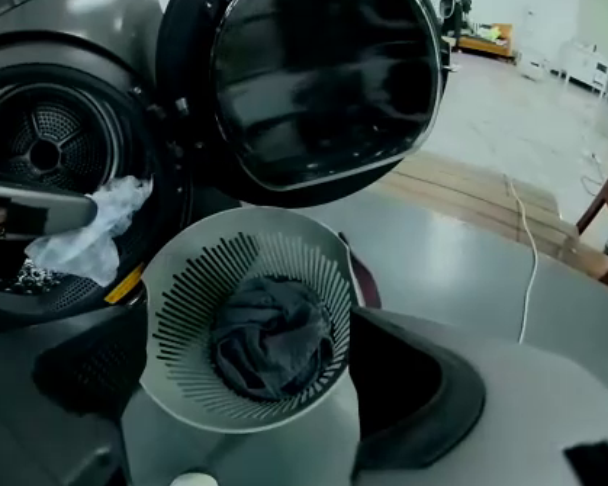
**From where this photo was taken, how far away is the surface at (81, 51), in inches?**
In this image, the depth of the surface at (81, 51) is roughly 4 inches.

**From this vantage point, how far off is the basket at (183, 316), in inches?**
In this image, the depth of the basket at (183, 316) is roughly 16 inches.

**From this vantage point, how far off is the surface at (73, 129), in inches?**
The surface at (73, 129) is at a depth of 14 inches.

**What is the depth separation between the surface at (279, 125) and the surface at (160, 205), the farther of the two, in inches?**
The depth of the surface at (160, 205) minus the depth of the surface at (279, 125) comes out to 2 inches.

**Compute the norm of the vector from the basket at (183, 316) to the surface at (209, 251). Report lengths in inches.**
The Euclidean distance from the basket at (183, 316) to the surface at (209, 251) measures 6 inches.

